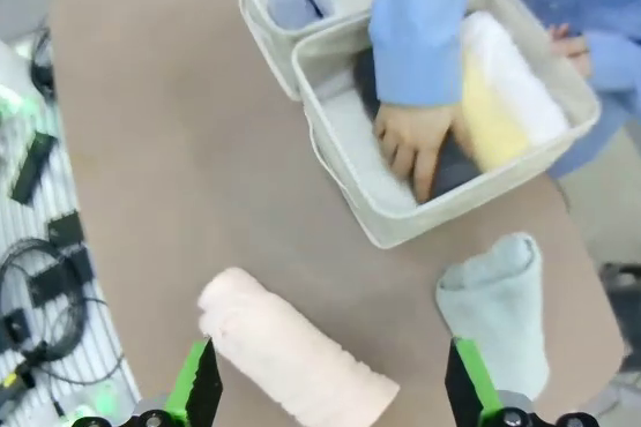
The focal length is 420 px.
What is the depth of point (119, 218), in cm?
51.6
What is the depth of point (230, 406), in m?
0.466
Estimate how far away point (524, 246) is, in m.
0.284
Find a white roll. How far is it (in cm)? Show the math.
Location: (329, 390)
Edge pixels: (201, 294), (372, 423)
Span in pixels = √((372 - 201)² + (423 - 294)²) = 214 px
Real span ≈ 21.8 cm
Distance from the camera = focal length × real span / span in pixels = 420 × 21.8 / 214 = 42.8 cm
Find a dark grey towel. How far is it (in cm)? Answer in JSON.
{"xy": [455, 169], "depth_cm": 45.6}
